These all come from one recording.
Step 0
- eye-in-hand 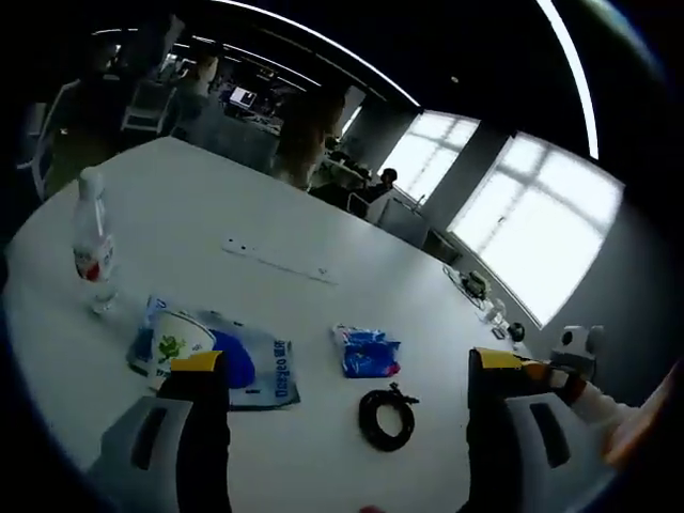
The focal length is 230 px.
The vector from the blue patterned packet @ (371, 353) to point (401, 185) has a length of three thousand seven hundred fifty-three millimetres.
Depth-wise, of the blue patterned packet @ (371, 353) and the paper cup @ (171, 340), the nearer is the paper cup.
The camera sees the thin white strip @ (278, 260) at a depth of four hundred eighty-six millimetres.
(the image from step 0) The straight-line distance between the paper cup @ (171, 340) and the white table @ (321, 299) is three hundred thirty millimetres.
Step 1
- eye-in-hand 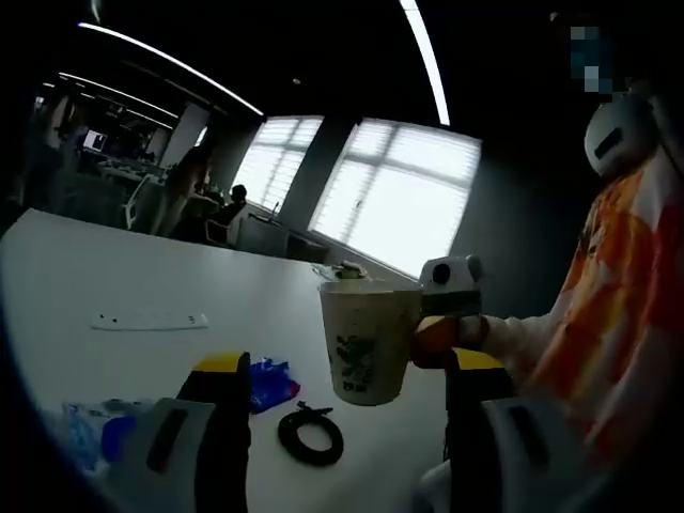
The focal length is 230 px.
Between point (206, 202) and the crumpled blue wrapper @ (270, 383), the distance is three thousand three hundred thirty-two millimetres.
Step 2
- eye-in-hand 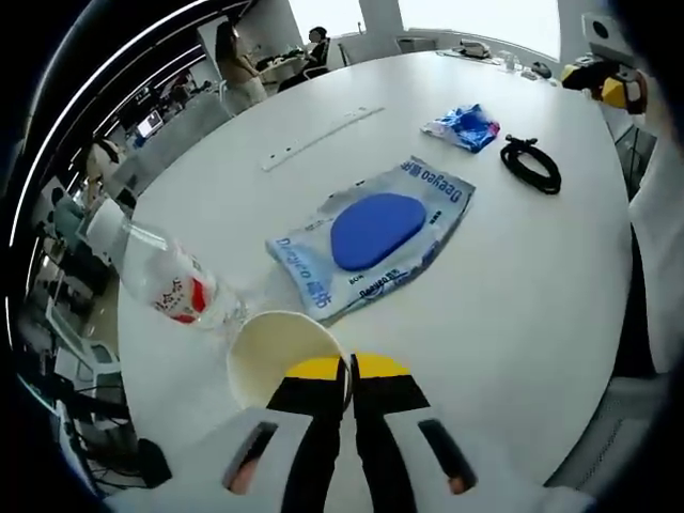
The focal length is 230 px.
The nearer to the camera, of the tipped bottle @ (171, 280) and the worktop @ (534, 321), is the tipped bottle.
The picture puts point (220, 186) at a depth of three hundred eighty-three millimetres.
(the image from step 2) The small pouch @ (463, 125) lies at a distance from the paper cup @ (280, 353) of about four hundred two millimetres.
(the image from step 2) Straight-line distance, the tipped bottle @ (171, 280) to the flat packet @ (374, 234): one hundred eighty-six millimetres.
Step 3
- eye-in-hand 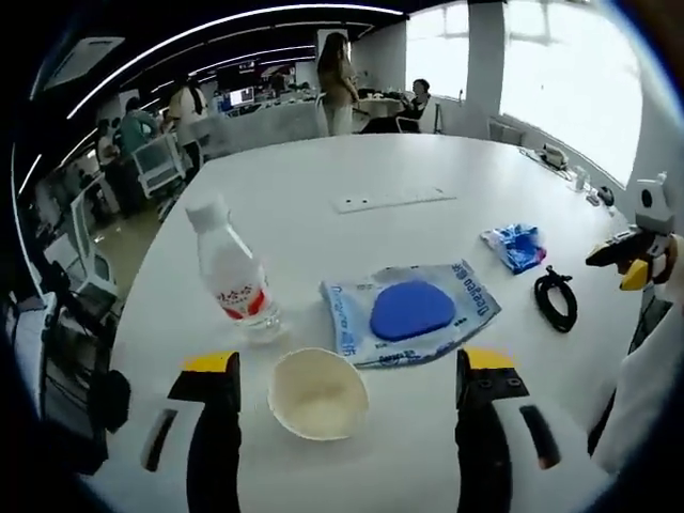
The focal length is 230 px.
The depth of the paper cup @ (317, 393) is one hundred seventy-two millimetres.
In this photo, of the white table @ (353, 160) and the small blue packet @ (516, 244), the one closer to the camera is the small blue packet.
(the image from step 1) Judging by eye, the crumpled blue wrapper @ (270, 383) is three hundred fifty millimetres from the camera.
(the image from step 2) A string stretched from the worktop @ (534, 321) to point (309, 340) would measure one hundred ninety-five millimetres.
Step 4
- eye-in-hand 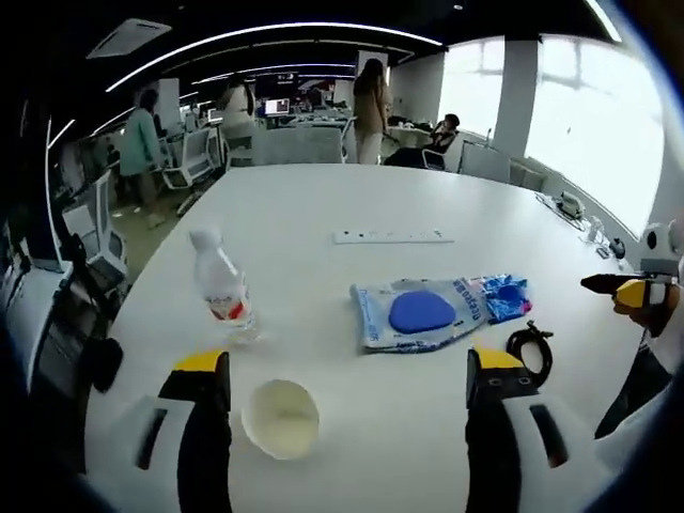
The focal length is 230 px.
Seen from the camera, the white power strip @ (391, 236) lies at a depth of five hundred six millimetres.
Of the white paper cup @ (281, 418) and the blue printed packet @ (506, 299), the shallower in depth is the white paper cup.
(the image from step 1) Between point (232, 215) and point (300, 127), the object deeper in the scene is point (300, 127).
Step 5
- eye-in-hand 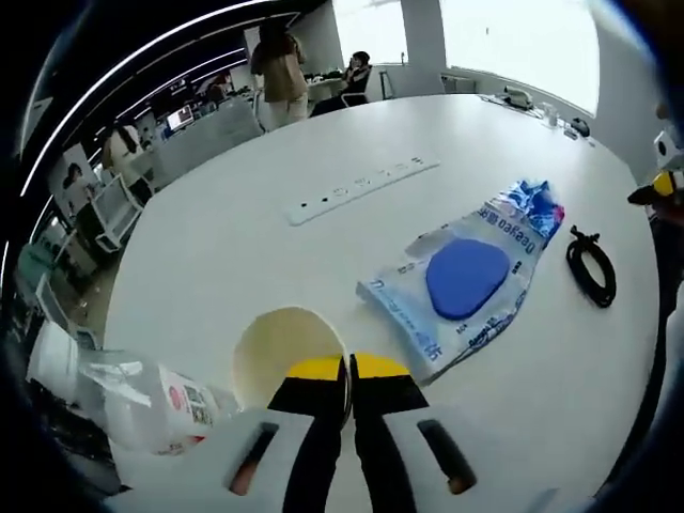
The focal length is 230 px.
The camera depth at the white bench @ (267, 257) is two hundred seventy-six millimetres.
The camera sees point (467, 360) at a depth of one hundred fifty-eight millimetres.
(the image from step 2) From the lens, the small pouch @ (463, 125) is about two hundred ninety-nine millimetres away.
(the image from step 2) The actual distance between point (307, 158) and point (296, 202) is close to one hundred eight millimetres.
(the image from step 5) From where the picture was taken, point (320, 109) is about two thousand four hundred sixteen millimetres away.
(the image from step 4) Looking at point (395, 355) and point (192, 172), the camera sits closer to point (395, 355).
